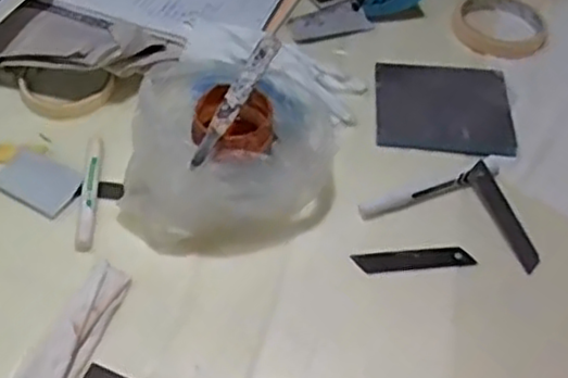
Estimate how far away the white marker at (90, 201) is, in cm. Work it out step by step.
Opposite edges: (98, 136), (82, 252)
True size across the view ≈ 9.5 cm
Apparent size = √((98 - 82)² + (252 - 136)²) = 117 px
Focal length ≈ 760 px
Distance from the camera = focal length · true size / apparent size = 760 · 9.5 / 117 = 61.7 cm
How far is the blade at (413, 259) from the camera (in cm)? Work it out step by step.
Opposite edges: (356, 265), (470, 255)
True size across the view ≈ 8.7 cm
Apparent size = √((470 - 356)² + (265 - 255)²) = 114 px
Distance from the camera = focal length · true size / apparent size = 760 · 8.7 / 114 = 58.0 cm
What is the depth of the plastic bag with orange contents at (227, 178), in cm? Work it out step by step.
Opposite edges: (130, 154), (334, 153)
True size across the view ≈ 16.4 cm
Apparent size = √((334 - 130)² + (154 - 153)²) = 204 px
Distance from the camera = focal length · true size / apparent size = 760 · 16.4 / 204 = 61.1 cm
